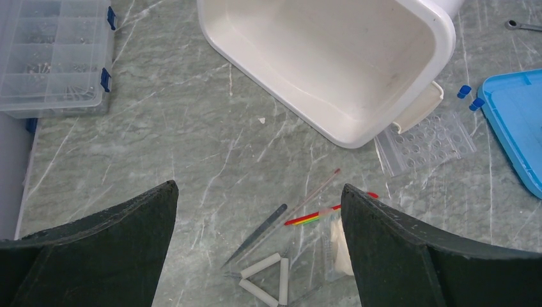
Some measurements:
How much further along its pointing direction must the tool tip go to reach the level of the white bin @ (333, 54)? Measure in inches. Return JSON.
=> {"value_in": 13.1}
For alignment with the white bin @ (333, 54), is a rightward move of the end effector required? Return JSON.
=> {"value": true}
